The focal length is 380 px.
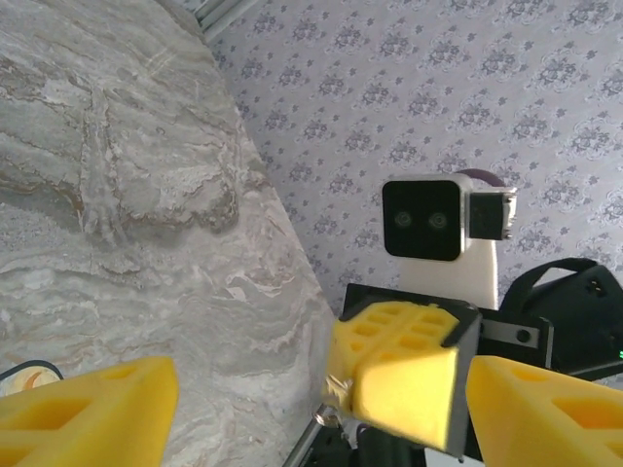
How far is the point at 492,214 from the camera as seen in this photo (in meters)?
0.183

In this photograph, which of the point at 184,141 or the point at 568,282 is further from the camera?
the point at 184,141

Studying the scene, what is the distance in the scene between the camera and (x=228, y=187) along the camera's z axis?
587 millimetres

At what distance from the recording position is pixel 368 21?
0.660 m

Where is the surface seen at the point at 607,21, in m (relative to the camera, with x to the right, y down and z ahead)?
(0.421, -0.298, 0.534)

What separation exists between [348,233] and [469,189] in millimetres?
526

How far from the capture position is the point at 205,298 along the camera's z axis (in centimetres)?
45.3

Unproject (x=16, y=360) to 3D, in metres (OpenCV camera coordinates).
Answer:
(-0.208, 0.090, 0.267)

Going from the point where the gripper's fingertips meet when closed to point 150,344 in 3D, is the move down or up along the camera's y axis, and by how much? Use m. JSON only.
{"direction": "down", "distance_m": 0.073}

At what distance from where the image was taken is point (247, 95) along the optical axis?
2.519 feet

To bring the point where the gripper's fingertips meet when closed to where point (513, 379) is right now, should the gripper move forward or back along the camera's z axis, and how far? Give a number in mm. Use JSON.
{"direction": "back", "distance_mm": 18}

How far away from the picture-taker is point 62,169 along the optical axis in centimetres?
35.7

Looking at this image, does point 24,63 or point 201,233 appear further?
point 201,233

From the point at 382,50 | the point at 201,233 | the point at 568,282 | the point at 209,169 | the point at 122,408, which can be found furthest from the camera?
the point at 382,50

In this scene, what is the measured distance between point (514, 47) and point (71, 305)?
2.202 ft

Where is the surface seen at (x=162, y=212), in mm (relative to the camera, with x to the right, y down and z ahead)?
(-173, -25, 446)

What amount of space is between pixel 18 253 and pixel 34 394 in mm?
287

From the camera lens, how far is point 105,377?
0.256ft

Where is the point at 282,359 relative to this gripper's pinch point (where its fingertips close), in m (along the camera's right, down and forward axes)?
(-0.039, 0.142, 0.442)

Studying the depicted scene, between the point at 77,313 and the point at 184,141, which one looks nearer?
the point at 77,313

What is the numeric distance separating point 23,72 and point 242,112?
446mm

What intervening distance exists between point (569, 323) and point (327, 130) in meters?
0.572

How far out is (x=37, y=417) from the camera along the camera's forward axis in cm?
6.9

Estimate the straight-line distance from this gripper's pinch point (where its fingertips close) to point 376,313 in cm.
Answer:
7.6

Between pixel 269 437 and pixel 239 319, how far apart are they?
144 mm

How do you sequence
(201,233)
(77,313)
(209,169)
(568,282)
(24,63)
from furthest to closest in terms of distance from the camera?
(209,169)
(201,233)
(24,63)
(77,313)
(568,282)

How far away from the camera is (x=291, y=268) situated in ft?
2.167
